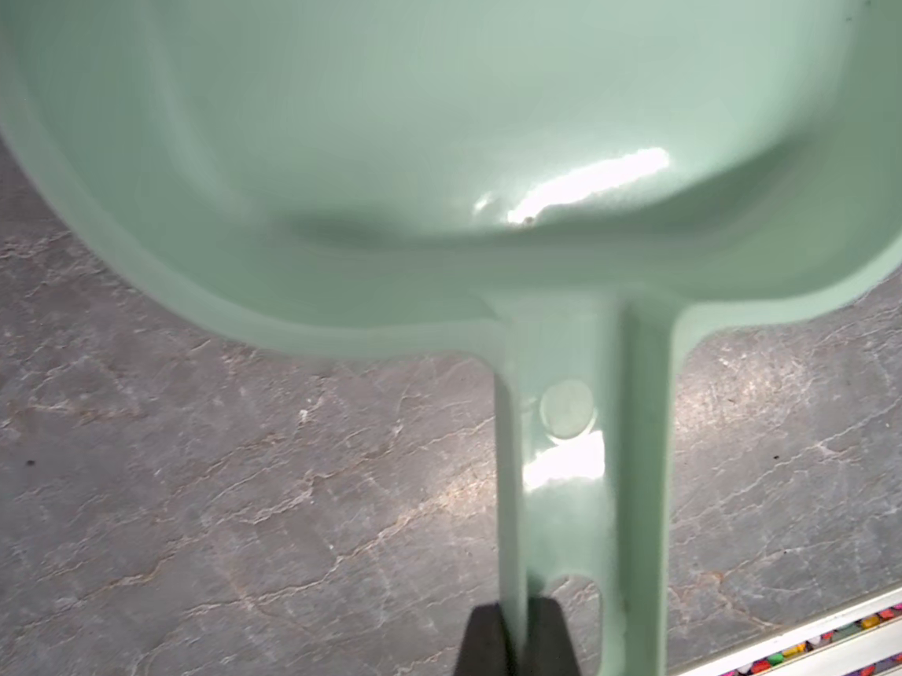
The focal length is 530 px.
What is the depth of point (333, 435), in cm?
25.4
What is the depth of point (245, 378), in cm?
24.6
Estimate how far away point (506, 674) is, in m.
0.078
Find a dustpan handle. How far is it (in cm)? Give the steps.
Position in the image: (590, 356)
Opposite edges: (498, 539), (666, 545)
Span in the image = sqrt((666 - 498)^2 + (545 - 539)^2) = 168 px
Real span ≈ 2.7 cm
Distance = focal length * real span / span in the image = 530 * 2.7 / 168 = 8.5 cm
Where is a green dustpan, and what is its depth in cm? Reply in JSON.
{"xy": [548, 123], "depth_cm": 9.6}
